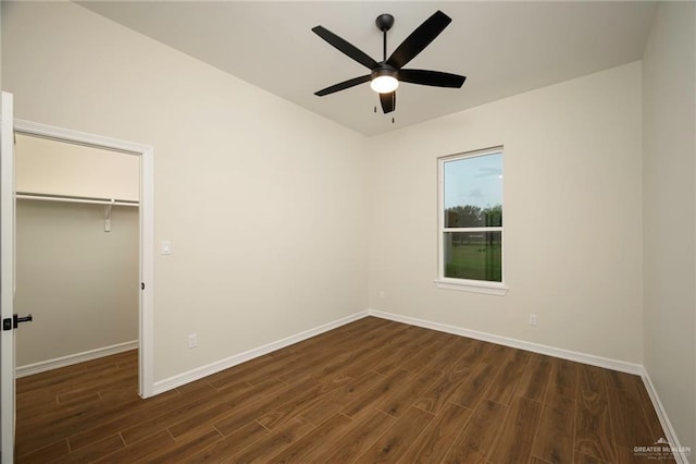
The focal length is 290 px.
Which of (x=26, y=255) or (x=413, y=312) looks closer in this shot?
(x=26, y=255)

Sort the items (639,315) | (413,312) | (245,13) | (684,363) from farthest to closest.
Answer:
1. (413,312)
2. (639,315)
3. (245,13)
4. (684,363)

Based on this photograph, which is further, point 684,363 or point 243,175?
point 243,175

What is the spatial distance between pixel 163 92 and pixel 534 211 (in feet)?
13.2

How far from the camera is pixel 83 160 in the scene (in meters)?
3.17

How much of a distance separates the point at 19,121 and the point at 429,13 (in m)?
2.97

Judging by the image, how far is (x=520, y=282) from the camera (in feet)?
11.2

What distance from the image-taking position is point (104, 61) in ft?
7.36

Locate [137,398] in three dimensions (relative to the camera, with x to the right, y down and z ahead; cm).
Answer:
(-176, 139, 239)

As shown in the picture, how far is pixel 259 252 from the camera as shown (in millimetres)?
3301

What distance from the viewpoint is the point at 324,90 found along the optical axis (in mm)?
2502

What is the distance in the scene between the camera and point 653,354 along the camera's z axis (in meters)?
2.37

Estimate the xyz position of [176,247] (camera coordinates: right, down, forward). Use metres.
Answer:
(-1.58, 0.15, 2.63)

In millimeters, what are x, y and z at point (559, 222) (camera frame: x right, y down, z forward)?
(2348, -103, 3168)

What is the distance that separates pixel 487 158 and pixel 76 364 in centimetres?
534

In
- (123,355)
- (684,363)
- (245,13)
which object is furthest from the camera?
(123,355)

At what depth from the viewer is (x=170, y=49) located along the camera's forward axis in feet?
8.49

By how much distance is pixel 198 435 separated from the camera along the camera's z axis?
1952mm

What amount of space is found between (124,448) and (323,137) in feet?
12.3

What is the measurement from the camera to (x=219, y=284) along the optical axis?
9.61ft

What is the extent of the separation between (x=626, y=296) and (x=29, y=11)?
542 cm

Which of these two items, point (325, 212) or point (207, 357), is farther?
point (325, 212)

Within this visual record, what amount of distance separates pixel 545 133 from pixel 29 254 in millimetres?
5593
